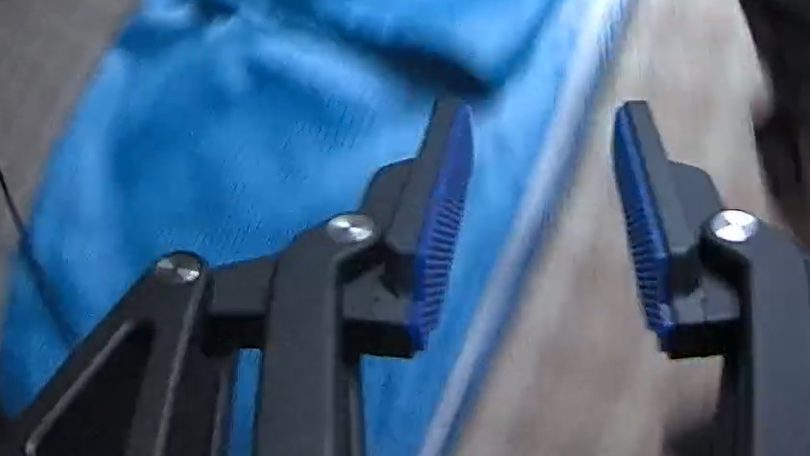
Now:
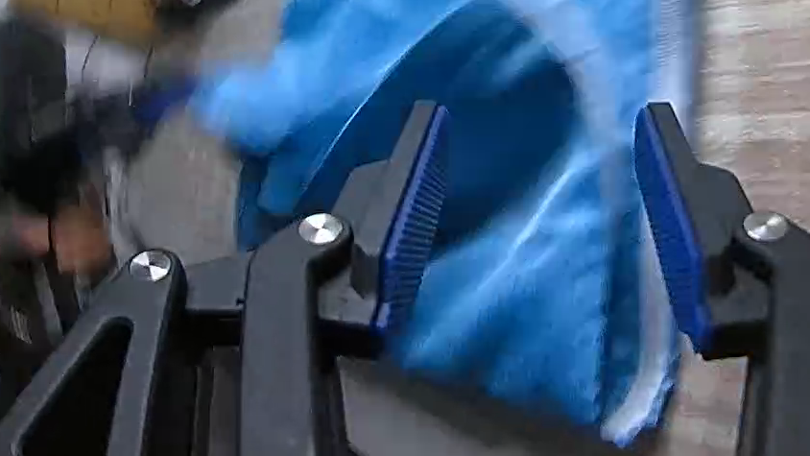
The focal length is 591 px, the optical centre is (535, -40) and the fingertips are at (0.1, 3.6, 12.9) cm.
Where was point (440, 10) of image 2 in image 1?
[287, 122]
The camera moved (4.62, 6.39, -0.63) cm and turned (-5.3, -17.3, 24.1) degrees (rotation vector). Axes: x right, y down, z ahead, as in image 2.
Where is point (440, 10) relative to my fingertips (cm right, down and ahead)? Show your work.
Match in image 1: (287, 122)
Lens distortion: too large to triangulate
Depth by eye ≈ 27.0 cm
Right of the camera = (x - centre x) * depth / focal length = (440 - 535) * 27.0 / 591 = -4.3 cm
Down from the camera = (y - centre y) * depth / focal length = (10 - (-40)) * 27.0 / 591 = 2.3 cm
Offset = (right, down, depth) - fingertips = (-4.3, 2.3, 27.0) - (0.1, 3.6, 12.9) = (-4.4, -1.3, 14.1) cm
Between the fingers? no
